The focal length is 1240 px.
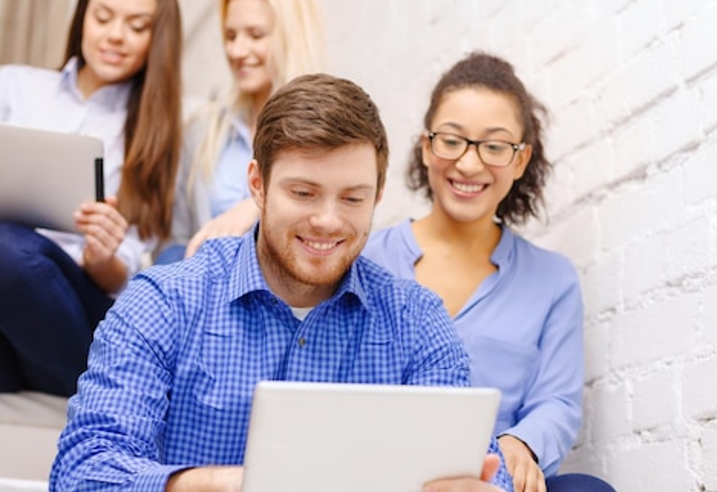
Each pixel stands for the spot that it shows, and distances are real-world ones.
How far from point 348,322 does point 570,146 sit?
0.75 metres

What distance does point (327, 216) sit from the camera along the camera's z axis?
1451mm

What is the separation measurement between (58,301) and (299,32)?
2.40 feet

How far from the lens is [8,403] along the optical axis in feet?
6.82

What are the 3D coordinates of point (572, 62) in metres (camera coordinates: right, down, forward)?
(0.36, -0.31, 2.12)

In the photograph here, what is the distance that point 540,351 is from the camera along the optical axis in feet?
6.19

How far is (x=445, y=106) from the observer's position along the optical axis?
6.43ft

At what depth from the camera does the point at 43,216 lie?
6.69 feet

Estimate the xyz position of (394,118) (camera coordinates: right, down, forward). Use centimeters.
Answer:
(8, -29, 284)

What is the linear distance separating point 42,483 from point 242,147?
33.0 inches

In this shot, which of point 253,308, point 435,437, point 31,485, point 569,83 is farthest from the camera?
point 569,83

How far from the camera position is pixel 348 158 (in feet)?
4.80

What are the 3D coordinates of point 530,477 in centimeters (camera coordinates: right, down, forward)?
(22, 30, 160)

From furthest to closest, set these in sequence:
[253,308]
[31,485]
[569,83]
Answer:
[569,83], [31,485], [253,308]

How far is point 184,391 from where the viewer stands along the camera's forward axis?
56.4 inches

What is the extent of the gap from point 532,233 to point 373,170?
0.81 m

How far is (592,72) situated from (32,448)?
1.10 meters

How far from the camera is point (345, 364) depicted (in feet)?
4.88

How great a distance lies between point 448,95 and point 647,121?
309mm

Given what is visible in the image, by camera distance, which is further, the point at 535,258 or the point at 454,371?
the point at 535,258

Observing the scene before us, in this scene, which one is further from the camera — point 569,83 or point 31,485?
point 569,83

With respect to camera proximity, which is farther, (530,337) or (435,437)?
(530,337)

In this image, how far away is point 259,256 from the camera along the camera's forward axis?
1535 millimetres
